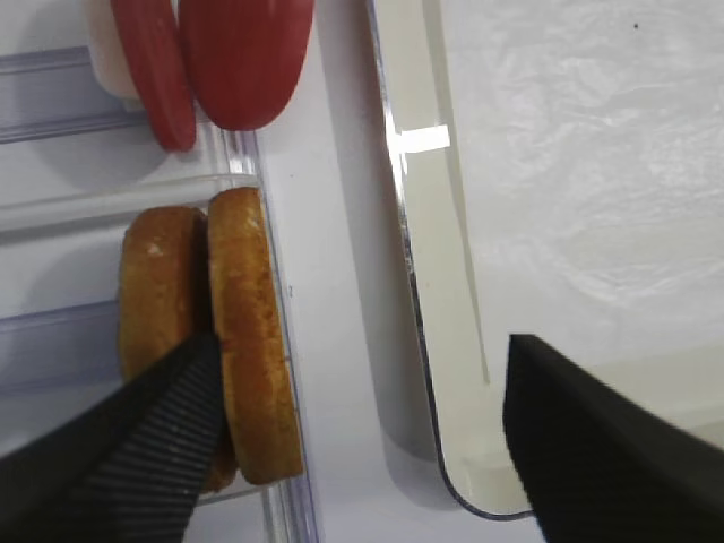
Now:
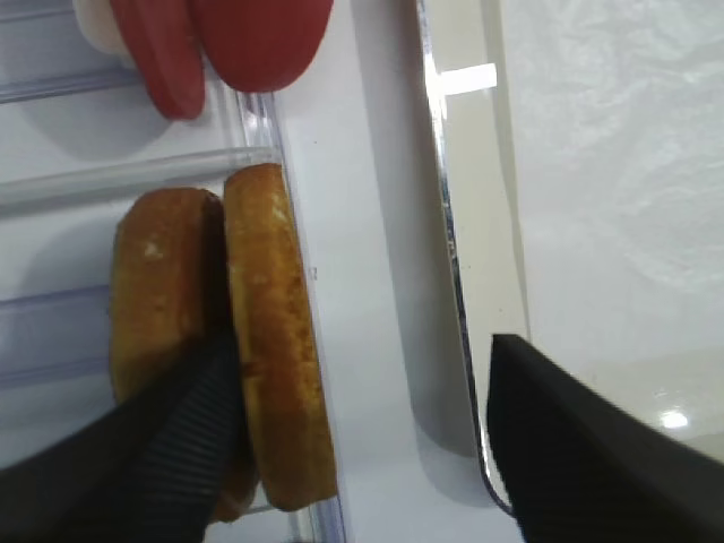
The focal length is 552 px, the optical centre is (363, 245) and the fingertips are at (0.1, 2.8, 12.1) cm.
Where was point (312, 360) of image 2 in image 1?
[276, 337]
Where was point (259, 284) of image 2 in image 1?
[234, 277]
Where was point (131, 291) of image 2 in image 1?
[138, 281]
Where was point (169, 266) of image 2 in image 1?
[168, 262]
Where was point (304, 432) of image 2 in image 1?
[270, 400]
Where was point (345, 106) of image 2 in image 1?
[317, 145]
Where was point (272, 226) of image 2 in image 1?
[246, 232]
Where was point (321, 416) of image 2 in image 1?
[284, 386]
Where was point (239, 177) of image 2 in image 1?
[221, 195]
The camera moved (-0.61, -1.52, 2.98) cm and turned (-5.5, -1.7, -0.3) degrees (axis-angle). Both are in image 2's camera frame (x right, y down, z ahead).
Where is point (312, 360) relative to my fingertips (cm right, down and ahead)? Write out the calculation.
Match in image 1: (276, 337)
Lens distortion: small
With the camera's turn undone = (276, 337) rotated by (5.5, 1.7, 0.3) degrees = (293, 283)
Shift in y = 283 - 360 = -77 px
Pixels from centre = 283 - 245 = 38 px
Depth = (focal length * move down - pixels from centre * move ahead) / shift = (552 * (-1.52) - 38 * 2.98) / (-77) = (-839.04 - 113.24) / (-77) = -952.28 / (-77) = 12.4 cm
Right of the camera = (x - centre x) * depth / focal length = (312 - 363) * 12.4 / 552 = -1.1 cm
Down from the camera = (y - centre y) * depth / focal length = (360 - 245) * 12.4 / 552 = 2.6 cm
From the fingertips = (right, down, depth) - fingertips = (-1.1, 2.6, 12.4) - (0.1, 2.8, 12.1) = (-1.2, -0.2, 0.3) cm
Between the fingers? yes
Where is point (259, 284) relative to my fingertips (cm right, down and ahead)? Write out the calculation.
Match in image 1: (234, 277)
Lens distortion: small
With the camera's turn undone = (234, 277) rotated by (5.5, 1.7, 0.3) degrees = (251, 223)
Shift in y = 223 - 284 = -61 px
Pixels from centre = 223 - 245 = -22 px
Depth = (focal length * move down - pixels from centre * move ahead) / shift = (552 * (-1.52) - (-22) * 2.98) / (-61) = (-839.04 - (-65.56)) / (-61) = -773.48 / (-61) = 12.7 cm
Right of the camera = (x - centre x) * depth / focal length = (259 - 363) * 12.7 / 552 = -2.4 cm
Down from the camera = (y - centre y) * depth / focal length = (284 - 245) * 12.7 / 552 = 0.9 cm
From the fingertips = (right, down, depth) - fingertips = (-2.4, 0.9, 12.7) - (0.1, 2.8, 12.1) = (-2.5, -1.9, 0.6) cm
Between the fingers? maybe
